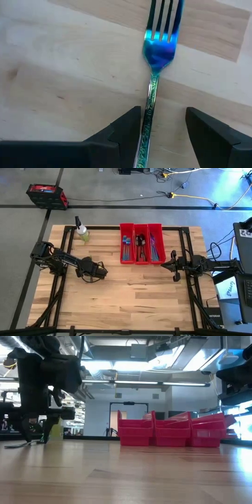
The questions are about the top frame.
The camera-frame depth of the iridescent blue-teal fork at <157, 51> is 113 mm.
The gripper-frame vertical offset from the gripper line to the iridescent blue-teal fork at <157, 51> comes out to 41 mm up.
